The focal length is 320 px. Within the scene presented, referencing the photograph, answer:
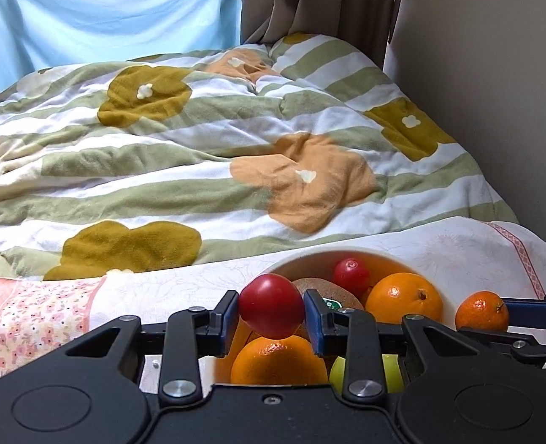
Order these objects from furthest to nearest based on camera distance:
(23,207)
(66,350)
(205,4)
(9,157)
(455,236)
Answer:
1. (205,4)
2. (9,157)
3. (23,207)
4. (455,236)
5. (66,350)

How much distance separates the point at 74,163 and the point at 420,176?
2.460ft

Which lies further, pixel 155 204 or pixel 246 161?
pixel 246 161

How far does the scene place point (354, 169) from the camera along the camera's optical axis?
0.615 meters

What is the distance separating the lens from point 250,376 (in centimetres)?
16.4

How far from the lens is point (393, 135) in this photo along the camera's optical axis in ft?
2.391

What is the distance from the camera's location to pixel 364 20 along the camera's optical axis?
1.049 m

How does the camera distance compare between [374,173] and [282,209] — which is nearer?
[282,209]

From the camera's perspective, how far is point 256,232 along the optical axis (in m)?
0.509

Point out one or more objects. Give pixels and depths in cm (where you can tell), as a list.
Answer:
- red tomato [271, 311]: 13.8 cm
- orange [277, 359]: 16.8 cm
- green apple [390, 373]
- cream bowl [319, 260]: 23.8 cm
- green sticker [333, 303]

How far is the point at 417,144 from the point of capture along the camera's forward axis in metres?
0.704

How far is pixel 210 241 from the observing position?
489 mm

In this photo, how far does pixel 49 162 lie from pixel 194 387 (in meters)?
0.700

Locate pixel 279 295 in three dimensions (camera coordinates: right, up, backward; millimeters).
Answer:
(3, -33, -140)

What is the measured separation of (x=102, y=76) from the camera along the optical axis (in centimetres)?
75.6

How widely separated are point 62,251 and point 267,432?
559mm

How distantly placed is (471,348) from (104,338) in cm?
11.2

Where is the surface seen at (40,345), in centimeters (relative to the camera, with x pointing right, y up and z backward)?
(-19.4, -10.2, -19.5)
